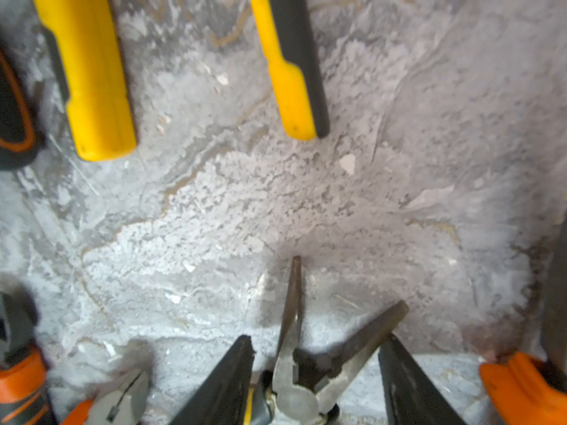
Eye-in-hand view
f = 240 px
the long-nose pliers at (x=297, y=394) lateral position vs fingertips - Left: 0.9 cm
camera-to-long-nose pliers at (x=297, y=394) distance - 9.8 cm
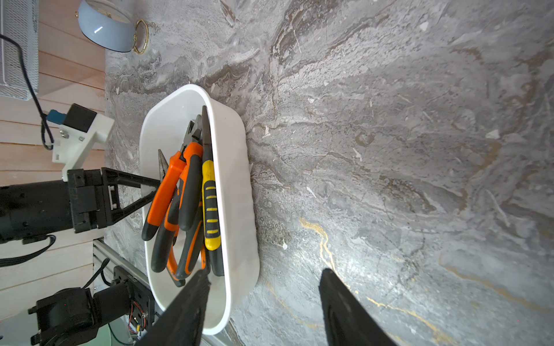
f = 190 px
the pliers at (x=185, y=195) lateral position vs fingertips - Left: 8.4 cm
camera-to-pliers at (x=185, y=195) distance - 19.8 cm
